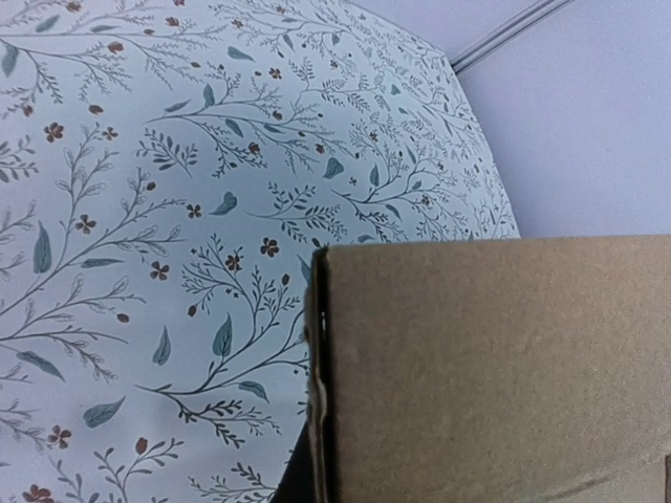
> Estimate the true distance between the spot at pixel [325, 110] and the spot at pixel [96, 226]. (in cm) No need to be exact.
27 cm.
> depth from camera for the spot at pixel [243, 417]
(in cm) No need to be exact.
23 cm.
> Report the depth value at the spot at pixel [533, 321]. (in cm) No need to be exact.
6 cm.
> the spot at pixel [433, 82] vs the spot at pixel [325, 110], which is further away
The spot at pixel [433, 82].
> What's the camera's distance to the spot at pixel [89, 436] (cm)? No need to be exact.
16 cm.
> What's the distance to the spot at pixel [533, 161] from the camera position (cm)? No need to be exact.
65 cm.
